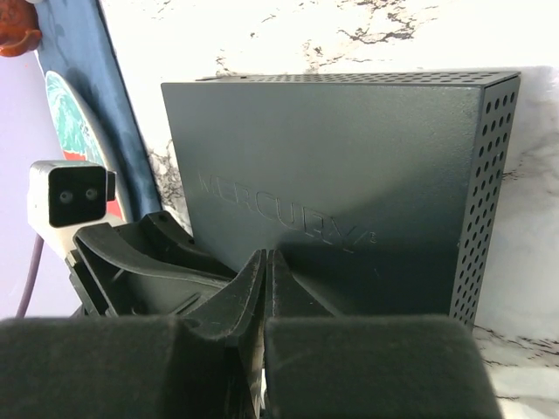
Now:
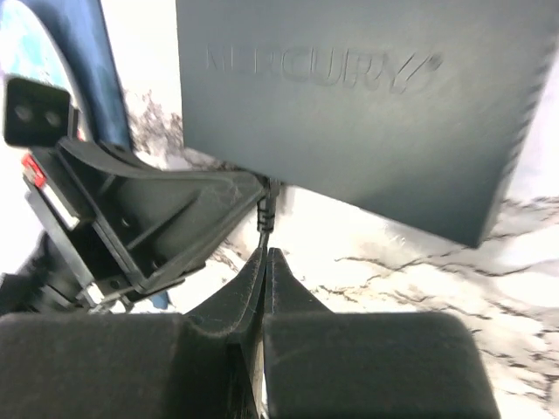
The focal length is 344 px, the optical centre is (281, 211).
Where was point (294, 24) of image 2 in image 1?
[265, 153]
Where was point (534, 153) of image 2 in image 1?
[510, 292]
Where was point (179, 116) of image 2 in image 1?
hidden
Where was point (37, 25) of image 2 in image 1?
[72, 97]
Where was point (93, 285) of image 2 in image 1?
hidden
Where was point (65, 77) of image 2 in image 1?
[97, 143]
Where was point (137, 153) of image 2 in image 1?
[165, 206]
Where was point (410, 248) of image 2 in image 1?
hidden
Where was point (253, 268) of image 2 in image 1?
on the gripper
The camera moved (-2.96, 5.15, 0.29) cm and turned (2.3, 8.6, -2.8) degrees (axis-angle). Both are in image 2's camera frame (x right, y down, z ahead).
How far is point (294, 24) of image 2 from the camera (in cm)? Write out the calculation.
In image 1: (265, 153)
Lens distortion: small
Without the rotation = (265, 153) rotated by (-2.3, -8.6, 2.8) degrees = (215, 164)
Disparity in y = 164 - 24 = 140 px
Pixels from centre = 164 - 211 = -47 px
Depth = (focal length * move down - pixels from centre * move ahead) / disparity = (344 * 5.15 - (-47) * 0.29) / 140 = (1771.6 - (-13.63)) / 140 = 1785.23 / 140 = 12.8 cm
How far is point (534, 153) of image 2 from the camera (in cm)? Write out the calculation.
In image 1: (510, 292)
Lens distortion: small
Without the rotation = (510, 292) rotated by (-2.3, -8.6, 2.8) degrees = (440, 309)
Disparity in y = 309 - 153 = 156 px
Pixels from centre = 309 - 211 = 98 px
Depth = (focal length * move down - pixels from centre * move ahead) / disparity = (344 * 5.15 - 98 * 0.29) / 156 = (1771.6 - 28.42) / 156 = 1743.18 / 156 = 11.2 cm
